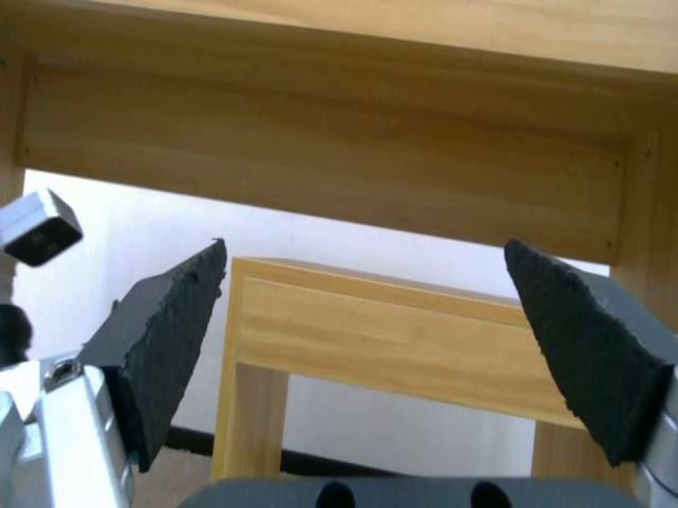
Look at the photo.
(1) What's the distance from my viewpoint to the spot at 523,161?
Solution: It's roughly 709 millimeters from the lens.
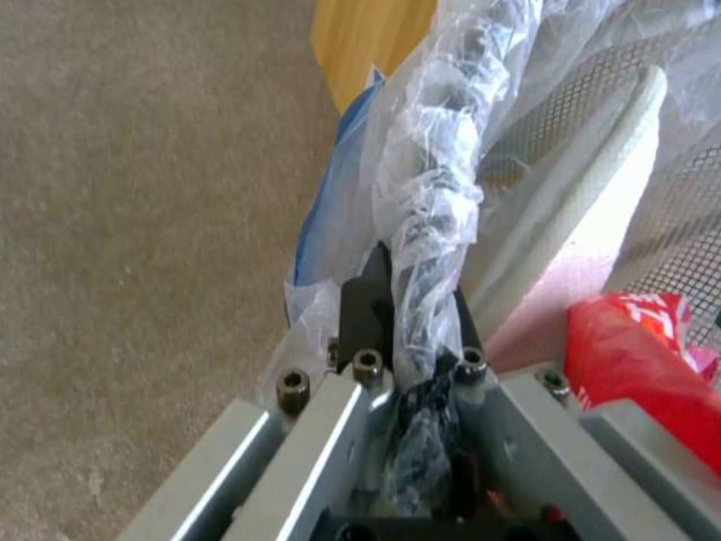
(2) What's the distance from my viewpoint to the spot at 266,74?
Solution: It's roughly 583 millimeters from the lens.
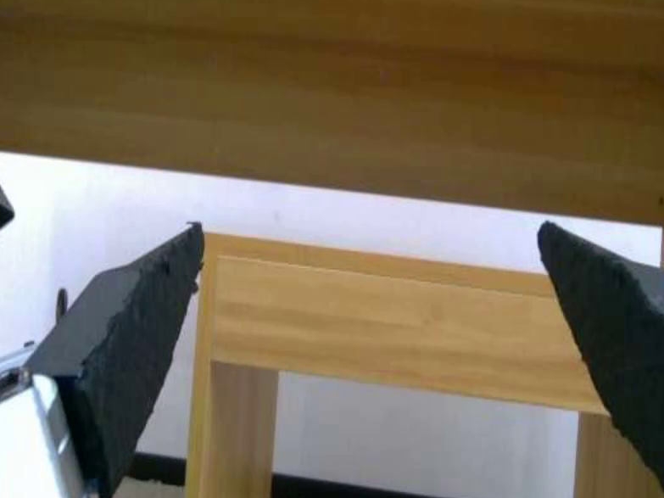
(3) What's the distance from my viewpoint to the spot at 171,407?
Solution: It's roughly 1101 millimeters from the lens.
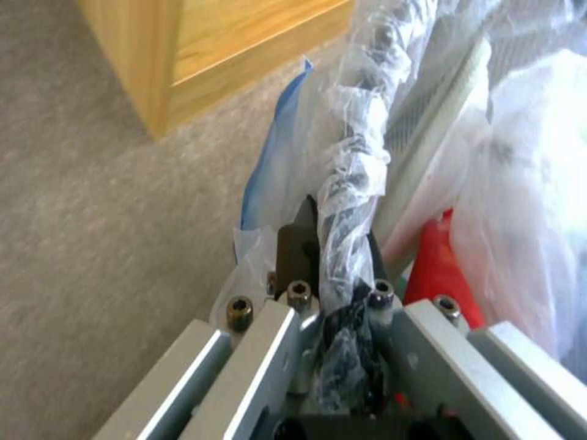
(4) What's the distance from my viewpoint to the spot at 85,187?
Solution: It's roughly 370 millimeters from the lens.
